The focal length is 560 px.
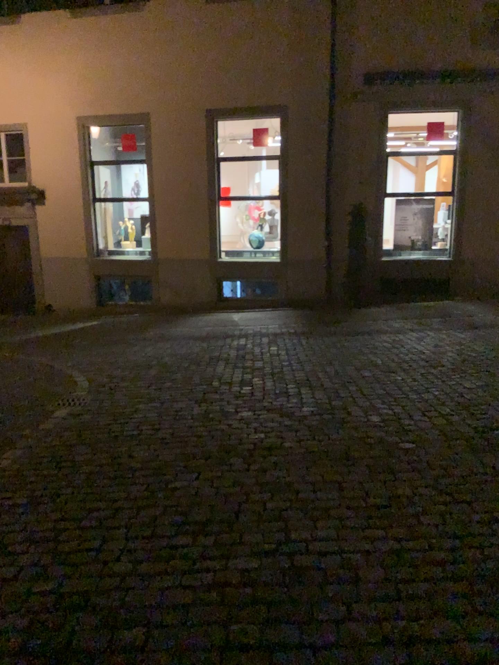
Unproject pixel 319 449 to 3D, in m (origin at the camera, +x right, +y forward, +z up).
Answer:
(0.53, 4.15, -0.93)

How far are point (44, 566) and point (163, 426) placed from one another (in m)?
2.16

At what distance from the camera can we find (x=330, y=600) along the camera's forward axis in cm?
239

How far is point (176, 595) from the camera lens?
8.16 ft

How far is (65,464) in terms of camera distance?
13.5 ft

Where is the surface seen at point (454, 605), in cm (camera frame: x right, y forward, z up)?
(86, 231, -116)

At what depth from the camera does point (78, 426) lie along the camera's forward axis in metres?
4.98

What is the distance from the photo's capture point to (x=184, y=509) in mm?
3316

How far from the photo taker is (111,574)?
8.77 ft

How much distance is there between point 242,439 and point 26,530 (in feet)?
5.93

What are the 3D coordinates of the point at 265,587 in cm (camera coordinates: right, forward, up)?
(7, 250, -118)

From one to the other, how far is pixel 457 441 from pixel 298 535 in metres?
1.75

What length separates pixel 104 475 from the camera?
12.8ft

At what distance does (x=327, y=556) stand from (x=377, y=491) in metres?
0.80

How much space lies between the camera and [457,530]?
9.51ft

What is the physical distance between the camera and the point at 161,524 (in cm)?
314
